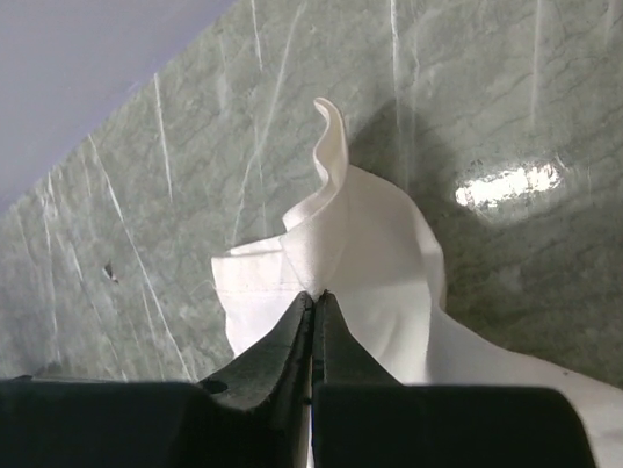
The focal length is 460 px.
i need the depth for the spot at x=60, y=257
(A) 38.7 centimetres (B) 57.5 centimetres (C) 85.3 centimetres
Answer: A
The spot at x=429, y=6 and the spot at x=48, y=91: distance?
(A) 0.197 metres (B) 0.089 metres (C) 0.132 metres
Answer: A
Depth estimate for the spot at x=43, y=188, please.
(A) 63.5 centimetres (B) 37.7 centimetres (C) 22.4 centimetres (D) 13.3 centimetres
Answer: B
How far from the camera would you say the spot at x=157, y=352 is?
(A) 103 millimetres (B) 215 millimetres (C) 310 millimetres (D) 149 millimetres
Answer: C
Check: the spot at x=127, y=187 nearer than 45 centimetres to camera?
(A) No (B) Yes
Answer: B
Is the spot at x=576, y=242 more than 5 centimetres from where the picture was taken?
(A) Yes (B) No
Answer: A
